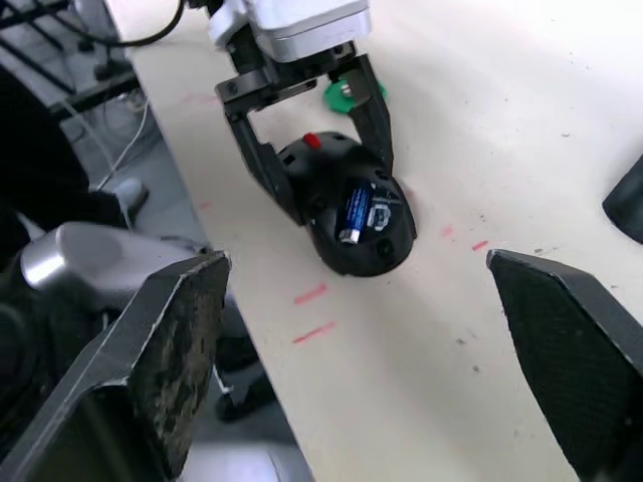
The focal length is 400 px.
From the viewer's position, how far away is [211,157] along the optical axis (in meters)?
0.28

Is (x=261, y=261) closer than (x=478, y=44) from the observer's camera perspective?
Yes

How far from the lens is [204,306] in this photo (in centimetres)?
8.1

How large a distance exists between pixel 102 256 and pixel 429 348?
0.34 m

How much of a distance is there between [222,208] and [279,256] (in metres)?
0.05

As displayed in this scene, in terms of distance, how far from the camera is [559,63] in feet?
0.98

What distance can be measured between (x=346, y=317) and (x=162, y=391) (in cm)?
14.3

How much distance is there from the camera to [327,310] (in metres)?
0.20

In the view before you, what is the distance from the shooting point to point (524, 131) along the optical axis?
0.857ft

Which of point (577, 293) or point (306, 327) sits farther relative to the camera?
point (306, 327)

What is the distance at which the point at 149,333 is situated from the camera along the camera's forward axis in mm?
60

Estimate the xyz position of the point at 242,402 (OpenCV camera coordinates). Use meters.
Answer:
(-0.161, 0.350, 0.812)

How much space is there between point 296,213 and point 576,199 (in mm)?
164

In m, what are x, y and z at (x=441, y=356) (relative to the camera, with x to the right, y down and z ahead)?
(0.057, 0.058, 0.183)

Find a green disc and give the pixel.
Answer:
(345, 92)

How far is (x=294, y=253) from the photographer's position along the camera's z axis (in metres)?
0.23

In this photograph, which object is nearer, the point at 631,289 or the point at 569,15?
the point at 631,289

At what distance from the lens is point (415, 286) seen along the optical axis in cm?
20.6
